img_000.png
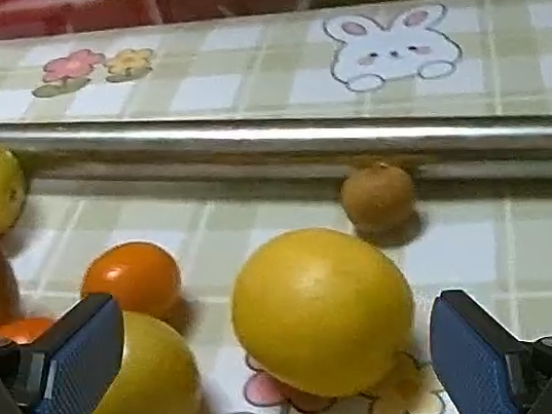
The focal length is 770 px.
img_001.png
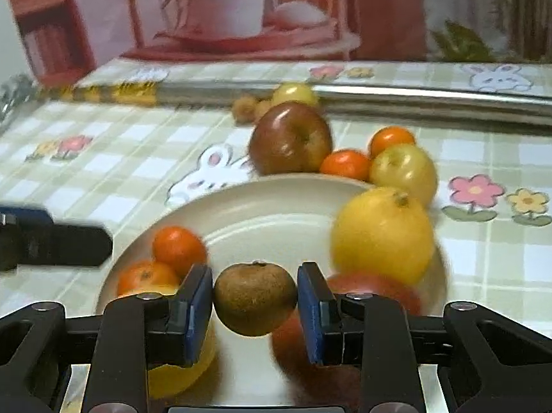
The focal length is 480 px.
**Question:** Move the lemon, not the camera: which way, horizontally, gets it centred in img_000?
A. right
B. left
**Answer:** A. right

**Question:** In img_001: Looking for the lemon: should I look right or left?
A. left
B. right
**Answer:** B. right

